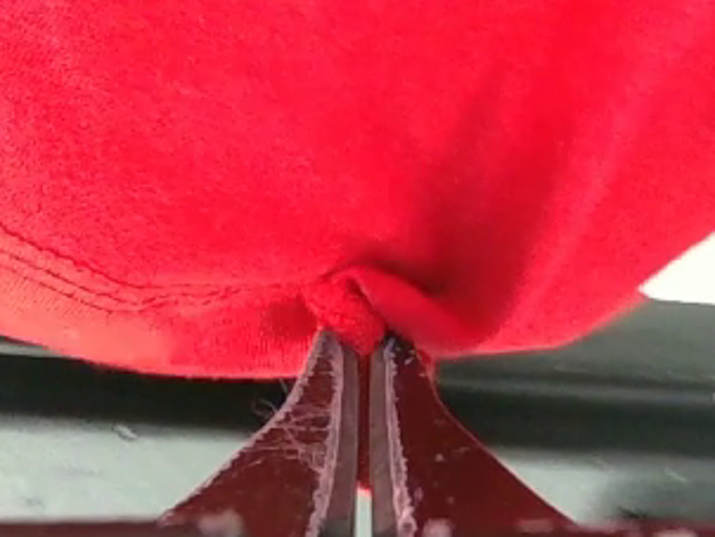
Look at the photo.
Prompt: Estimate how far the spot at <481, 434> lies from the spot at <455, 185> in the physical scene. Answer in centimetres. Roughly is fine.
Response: 5 cm

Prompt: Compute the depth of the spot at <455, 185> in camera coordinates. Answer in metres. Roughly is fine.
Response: 0.14 m

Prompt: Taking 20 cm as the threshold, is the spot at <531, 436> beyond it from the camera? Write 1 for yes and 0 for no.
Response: 0

